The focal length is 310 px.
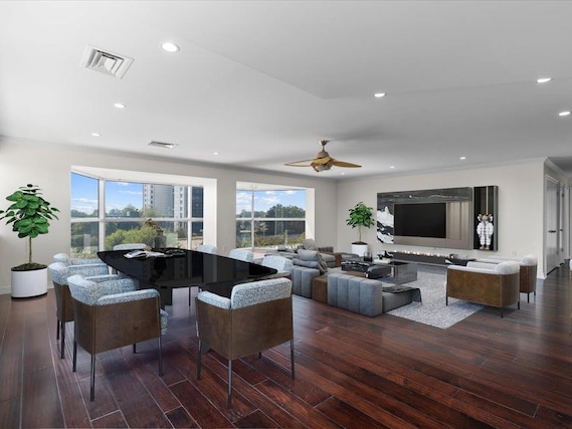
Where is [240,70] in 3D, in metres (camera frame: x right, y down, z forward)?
(-0.38, -1.24, 2.72)

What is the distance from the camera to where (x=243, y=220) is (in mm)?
9517

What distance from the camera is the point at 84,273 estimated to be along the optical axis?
3.55 metres

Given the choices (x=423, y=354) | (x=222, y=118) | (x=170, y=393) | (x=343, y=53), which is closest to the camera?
(x=343, y=53)

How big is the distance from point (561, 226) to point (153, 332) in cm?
985

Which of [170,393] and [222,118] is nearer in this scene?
[170,393]

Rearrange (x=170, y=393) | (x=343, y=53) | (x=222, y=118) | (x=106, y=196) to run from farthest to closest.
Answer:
(x=106, y=196) > (x=222, y=118) > (x=170, y=393) > (x=343, y=53)

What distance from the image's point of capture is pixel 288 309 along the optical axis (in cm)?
260

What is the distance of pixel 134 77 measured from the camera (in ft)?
9.55

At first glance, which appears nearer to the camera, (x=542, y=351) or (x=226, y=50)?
(x=226, y=50)

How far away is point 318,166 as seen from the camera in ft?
15.8

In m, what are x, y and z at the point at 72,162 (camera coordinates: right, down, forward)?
(-3.87, -0.95, 5.92)

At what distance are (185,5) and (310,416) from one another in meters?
2.50

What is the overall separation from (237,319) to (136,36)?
2114 mm

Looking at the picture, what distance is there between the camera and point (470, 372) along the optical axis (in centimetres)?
262

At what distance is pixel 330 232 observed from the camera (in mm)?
10549

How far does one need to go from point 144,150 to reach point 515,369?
6439 millimetres

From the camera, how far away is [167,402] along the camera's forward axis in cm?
227

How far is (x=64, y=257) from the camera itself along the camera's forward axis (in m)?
3.71

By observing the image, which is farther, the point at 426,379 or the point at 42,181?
the point at 42,181

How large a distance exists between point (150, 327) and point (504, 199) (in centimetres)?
757

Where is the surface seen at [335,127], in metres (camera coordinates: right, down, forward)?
(0.69, -1.22, 4.35)

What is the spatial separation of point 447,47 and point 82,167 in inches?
253
